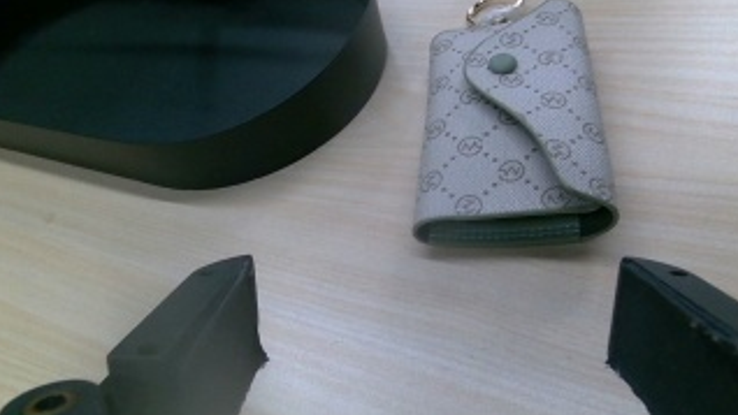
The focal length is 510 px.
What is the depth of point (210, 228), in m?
0.210
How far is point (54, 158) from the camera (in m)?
0.258
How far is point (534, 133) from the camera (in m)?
0.162
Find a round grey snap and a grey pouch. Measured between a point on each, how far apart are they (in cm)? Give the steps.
Round grey snap: at (500, 63), depth ≈ 18.4 cm
Grey pouch: at (514, 186), depth ≈ 16.2 cm
Difference in the image plane ≈ 4.8 cm
Depth difference = 18.4 − 16.2 = 2.2 cm
Total distance = √(difference in the image plane² + depth difference²) = √(4.8² + 2.2²) = 5.3 cm
